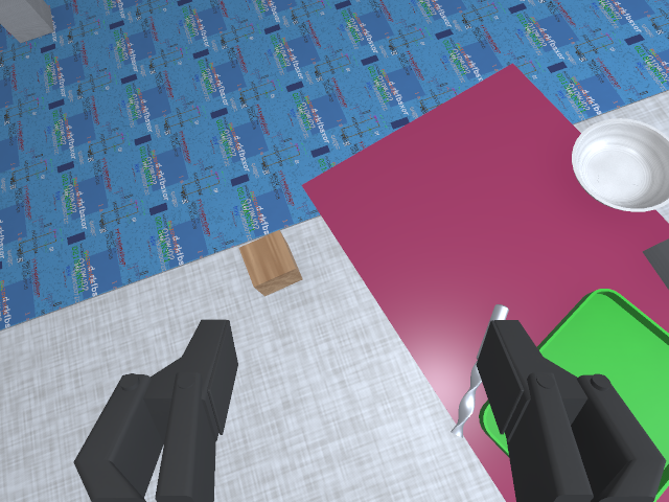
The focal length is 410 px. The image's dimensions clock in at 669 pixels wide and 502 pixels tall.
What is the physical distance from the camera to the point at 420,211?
402 millimetres

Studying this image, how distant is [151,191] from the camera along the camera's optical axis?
1.382 m

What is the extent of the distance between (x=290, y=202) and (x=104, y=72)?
0.927 metres

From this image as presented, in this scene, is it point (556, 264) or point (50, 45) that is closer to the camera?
point (556, 264)

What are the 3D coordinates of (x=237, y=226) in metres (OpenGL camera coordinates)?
(-0.309, 0.078, -1.315)

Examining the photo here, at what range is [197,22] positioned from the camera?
1598 mm

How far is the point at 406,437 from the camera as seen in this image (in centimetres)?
34.2

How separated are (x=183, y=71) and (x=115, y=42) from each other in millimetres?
335

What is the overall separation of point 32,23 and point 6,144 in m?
0.502

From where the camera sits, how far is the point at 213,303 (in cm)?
39.2

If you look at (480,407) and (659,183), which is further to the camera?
(659,183)

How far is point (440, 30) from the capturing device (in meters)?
1.484

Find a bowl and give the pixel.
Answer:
(623, 164)

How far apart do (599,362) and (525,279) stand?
88 millimetres

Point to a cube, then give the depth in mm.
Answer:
[270, 264], 358 mm

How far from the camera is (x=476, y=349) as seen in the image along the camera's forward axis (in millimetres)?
358

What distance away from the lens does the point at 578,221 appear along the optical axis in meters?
0.386

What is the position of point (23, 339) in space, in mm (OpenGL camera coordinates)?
(-301, -85, -398)

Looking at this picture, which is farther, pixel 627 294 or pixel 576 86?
pixel 576 86
